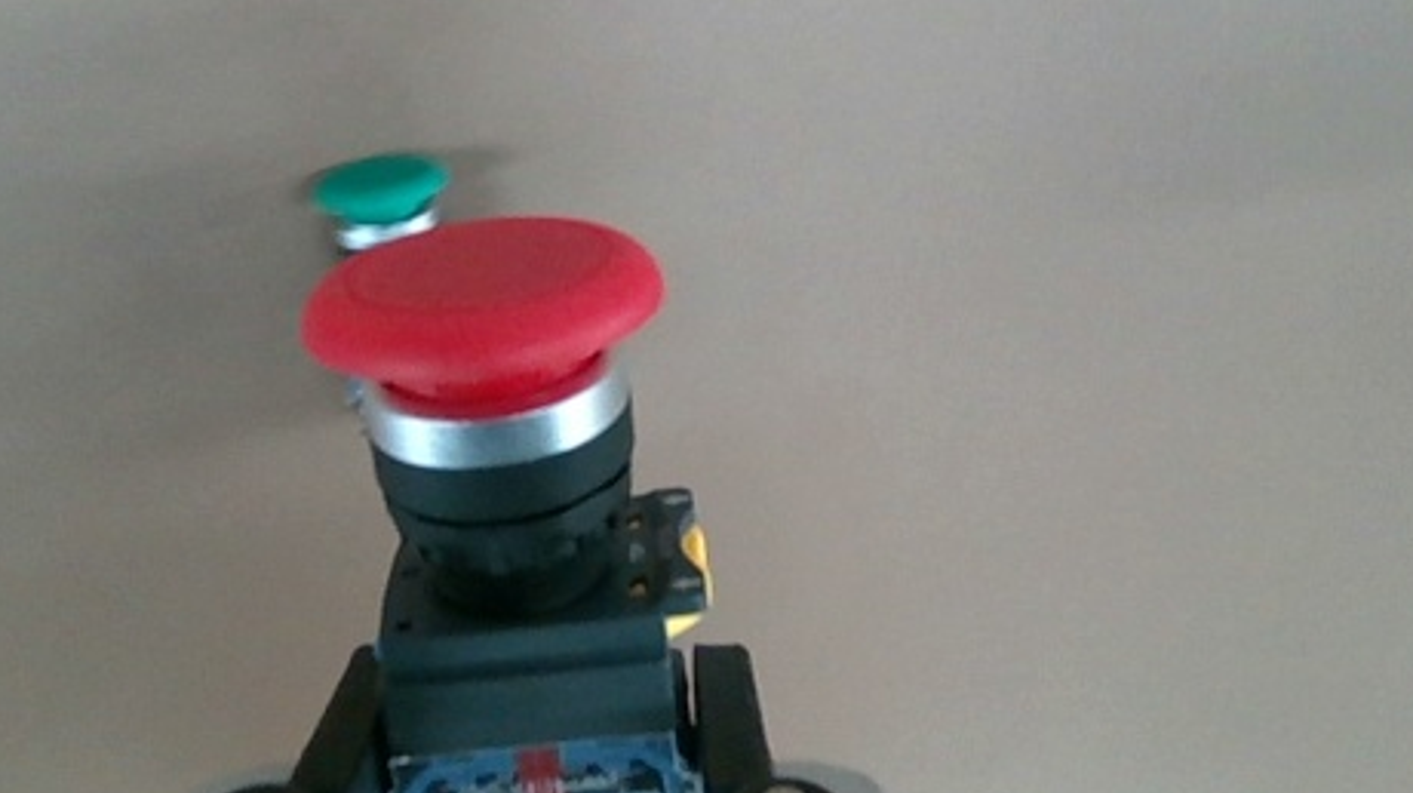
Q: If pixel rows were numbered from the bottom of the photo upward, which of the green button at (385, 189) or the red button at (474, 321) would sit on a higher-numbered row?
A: the green button
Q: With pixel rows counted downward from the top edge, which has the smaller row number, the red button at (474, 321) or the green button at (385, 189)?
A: the green button
